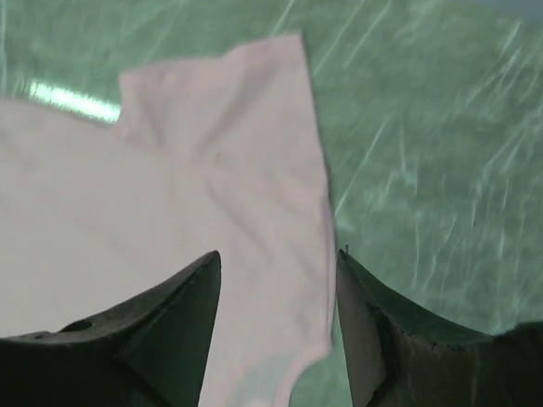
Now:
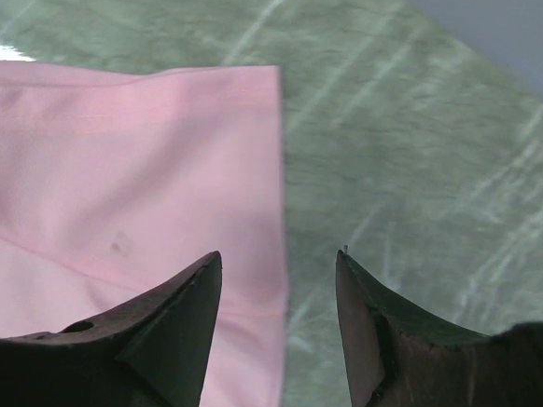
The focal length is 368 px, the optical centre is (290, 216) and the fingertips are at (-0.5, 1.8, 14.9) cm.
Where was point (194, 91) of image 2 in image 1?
[250, 58]
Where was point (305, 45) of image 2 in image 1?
[318, 19]
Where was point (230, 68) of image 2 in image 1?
[271, 39]
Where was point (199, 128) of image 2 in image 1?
[257, 79]
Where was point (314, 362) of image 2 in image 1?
[358, 241]
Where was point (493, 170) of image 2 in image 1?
[482, 80]
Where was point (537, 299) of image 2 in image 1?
out of view
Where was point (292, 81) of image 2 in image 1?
[312, 43]
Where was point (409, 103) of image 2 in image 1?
[398, 42]
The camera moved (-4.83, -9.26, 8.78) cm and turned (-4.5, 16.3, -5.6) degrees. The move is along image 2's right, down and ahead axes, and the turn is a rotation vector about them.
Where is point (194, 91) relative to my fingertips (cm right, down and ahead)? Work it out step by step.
Same point in image 1: (250, 58)
Lens distortion: small
Corrected for the turn = (250, 58) rotated by (4.5, -16.3, 5.6) degrees = (153, 0)
Parallax in y = 0 - 91 = -91 px
Pixels from centre = 0 - 216 = -216 px
Depth = (focal length * move down - pixels from centre * move ahead) / parallax = (368 * (-9.26) - (-216) * 8.78) / (-91) = (-3407.68 - (-1896.48)) / (-91) = -1511.2 / (-91) = 16.6 cm
Right of the camera = (x - centre x) * depth / focal length = (194 - 290) * 16.6 / 368 = -4.3 cm
Down from the camera = (y - centre y) * depth / focal length = (91 - 216) * 16.6 / 368 = -5.6 cm
From the fingertips = (right, down, depth) - fingertips = (-4.3, -5.6, 16.6) - (-0.5, 1.8, 14.9) = (-3.8, -7.4, 1.7) cm
Would the fingertips close on that exact spot? no
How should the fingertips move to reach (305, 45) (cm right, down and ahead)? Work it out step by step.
Same point in image 1: (318, 19)
Lens distortion: small
Corrected for the turn = (318, 19) rotated by (4.5, -16.3, 5.6) degrees = (233, -24)
Parallax in x = 233 - 305 = -72 px
Pixels from centre = 233 - 290 = -57 px
Depth = (focal length * move right - pixels from centre * move ahead) / parallax = (368 * (-4.83) - (-57) * 8.78) / (-72) = (-1777.44 - (-500.46)) / (-72) = -1276.98 / (-72) = 17.7 cm
Right of the camera = (x - centre x) * depth / focal length = (305 - 290) * 17.7 / 368 = 0.7 cm
Down from the camera = (y - centre y) * depth / focal length = (45 - 216) * 17.7 / 368 = -8.2 cm
From the fingertips = (right, down, depth) - fingertips = (0.7, -8.2, 17.7) - (-0.5, 1.8, 14.9) = (1.2, -10.0, 2.8) cm
Would the fingertips close on that exact spot? no
